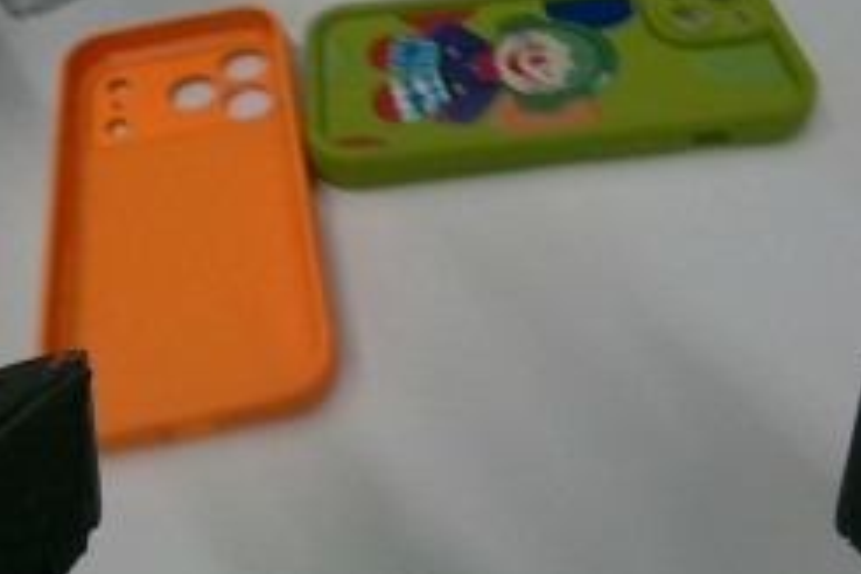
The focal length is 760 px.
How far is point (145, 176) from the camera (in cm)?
23.8
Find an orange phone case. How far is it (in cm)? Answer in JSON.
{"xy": [183, 222], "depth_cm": 22.6}
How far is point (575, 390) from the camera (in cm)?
18.6
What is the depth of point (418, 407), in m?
0.188
